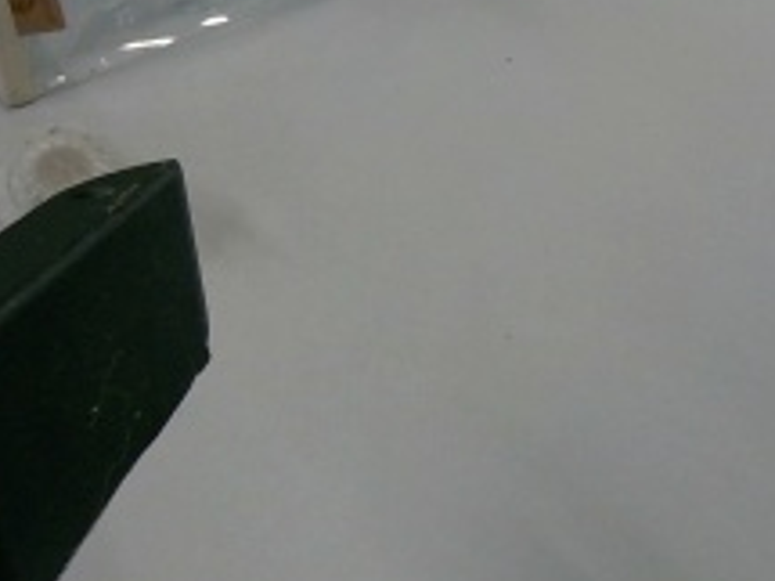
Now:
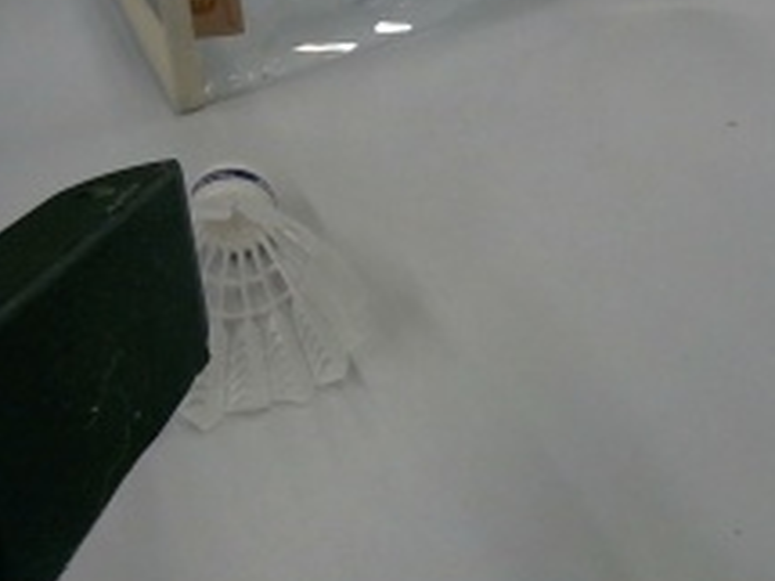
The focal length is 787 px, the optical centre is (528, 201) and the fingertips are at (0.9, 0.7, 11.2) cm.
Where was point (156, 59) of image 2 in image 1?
out of view
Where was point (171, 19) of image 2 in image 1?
out of view
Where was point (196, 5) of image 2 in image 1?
[15, 4]
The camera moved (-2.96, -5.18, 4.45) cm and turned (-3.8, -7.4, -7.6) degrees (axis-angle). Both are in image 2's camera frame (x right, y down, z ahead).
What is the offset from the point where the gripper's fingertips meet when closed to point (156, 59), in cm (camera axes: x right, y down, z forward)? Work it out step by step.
In image 1: out of view, so can't triangulate
Estimated depth ≈ 30.7 cm
Right of the camera = (x − centre x) × depth / focal length = (156 − 528) × 30.7 / 787 = -14.5 cm
Down from the camera = (y − centre y) × depth / focal length = (59 − 201) × 30.7 / 787 = -5.5 cm
Offset = (right, down, depth) − fingertips = (-14.5, -5.5, 30.7) − (0.9, 0.7, 11.2) = (-15.4, -6.2, 19.5) cm
Is that point where the fingertips would close? no
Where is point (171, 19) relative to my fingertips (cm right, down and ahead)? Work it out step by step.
In image 1: out of view, so can't triangulate
Estimated depth ≈ 27.5 cm
Right of the camera = (x − centre x) × depth / focal length = (171 − 528) × 27.5 / 787 = -12.5 cm
Down from the camera = (y − centre y) × depth / focal length = (19 − 201) × 27.5 / 787 = -6.4 cm
Offset = (right, down, depth) − fingertips = (-12.5, -6.4, 27.5) − (0.9, 0.7, 11.2) = (-13.4, -7.1, 16.3) cm
Is that point where the fingertips would close? no
